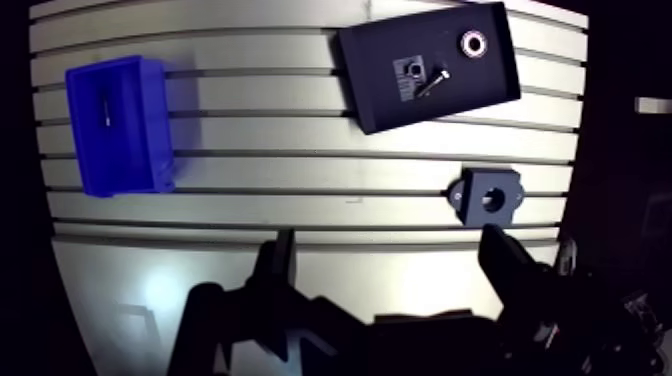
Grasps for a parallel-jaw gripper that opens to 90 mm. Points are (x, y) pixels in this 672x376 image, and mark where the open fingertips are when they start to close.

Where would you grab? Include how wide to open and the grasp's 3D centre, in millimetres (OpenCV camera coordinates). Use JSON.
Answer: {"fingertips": [[467, 21], [472, 68]], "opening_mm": 59, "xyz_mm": [184, -182, 426]}

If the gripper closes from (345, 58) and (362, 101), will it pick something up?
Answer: No

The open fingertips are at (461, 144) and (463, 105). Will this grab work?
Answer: No

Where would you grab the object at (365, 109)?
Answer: [[335, 110], [386, 99]]

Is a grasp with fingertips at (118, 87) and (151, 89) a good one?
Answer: No

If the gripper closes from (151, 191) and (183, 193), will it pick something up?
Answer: No

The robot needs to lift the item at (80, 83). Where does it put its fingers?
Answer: [[138, 112], [171, 108]]

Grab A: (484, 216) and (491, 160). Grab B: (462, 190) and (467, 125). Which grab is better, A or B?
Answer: A

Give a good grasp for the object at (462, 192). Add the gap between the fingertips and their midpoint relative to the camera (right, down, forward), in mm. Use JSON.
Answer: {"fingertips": [[480, 218], [485, 157]], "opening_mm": 87, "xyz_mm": [219, -4, 488]}

